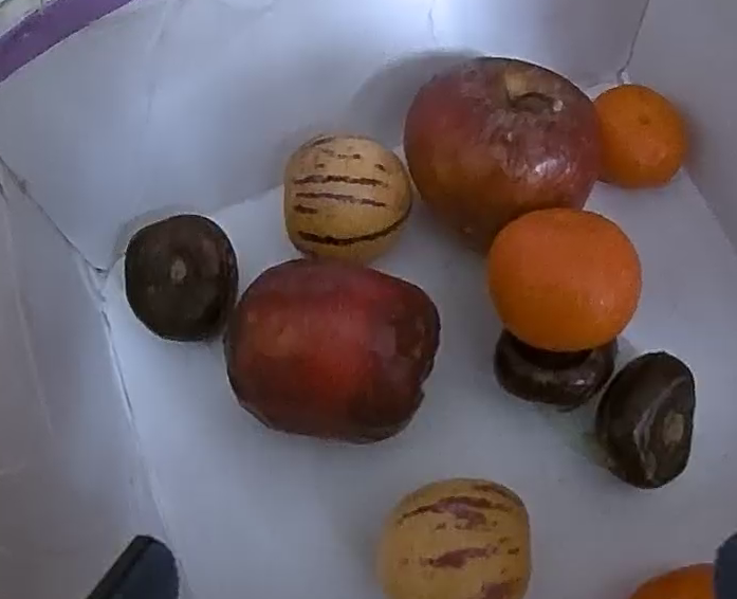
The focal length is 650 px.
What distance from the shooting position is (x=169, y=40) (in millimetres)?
179

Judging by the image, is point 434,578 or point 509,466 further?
point 509,466

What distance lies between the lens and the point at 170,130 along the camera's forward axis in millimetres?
208

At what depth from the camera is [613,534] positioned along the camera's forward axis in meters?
0.192

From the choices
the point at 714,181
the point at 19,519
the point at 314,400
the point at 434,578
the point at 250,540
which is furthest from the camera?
the point at 714,181

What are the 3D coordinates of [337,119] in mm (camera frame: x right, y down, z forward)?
(-12, -67, 237)

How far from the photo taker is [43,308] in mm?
182

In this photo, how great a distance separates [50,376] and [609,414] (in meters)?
0.168

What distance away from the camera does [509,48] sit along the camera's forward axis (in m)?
0.235

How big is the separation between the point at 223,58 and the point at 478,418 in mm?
143

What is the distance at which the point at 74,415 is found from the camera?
0.588 ft

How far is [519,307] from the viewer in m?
0.176

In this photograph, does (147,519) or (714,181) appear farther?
(714,181)

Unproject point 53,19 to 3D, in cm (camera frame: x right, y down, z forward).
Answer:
(-8.6, -7.6, 14.9)

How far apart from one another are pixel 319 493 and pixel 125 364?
87mm

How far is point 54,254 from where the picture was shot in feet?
0.663

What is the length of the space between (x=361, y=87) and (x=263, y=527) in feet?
0.510

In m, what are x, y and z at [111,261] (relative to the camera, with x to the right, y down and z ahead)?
(-0.100, -0.016, 0.240)

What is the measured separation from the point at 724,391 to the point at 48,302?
0.233 meters

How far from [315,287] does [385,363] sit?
28mm

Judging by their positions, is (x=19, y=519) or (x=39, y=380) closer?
(x=19, y=519)

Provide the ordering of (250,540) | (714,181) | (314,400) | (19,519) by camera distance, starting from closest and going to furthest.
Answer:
(19,519) → (314,400) → (250,540) → (714,181)

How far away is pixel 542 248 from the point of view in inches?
6.81
